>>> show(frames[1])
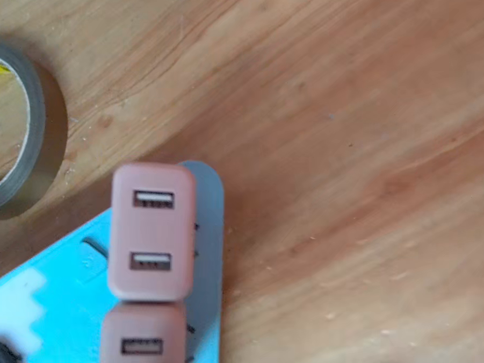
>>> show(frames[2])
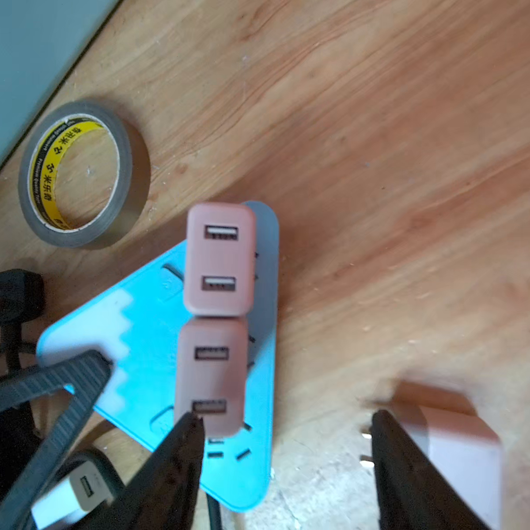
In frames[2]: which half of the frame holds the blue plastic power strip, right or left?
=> left
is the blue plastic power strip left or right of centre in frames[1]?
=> left
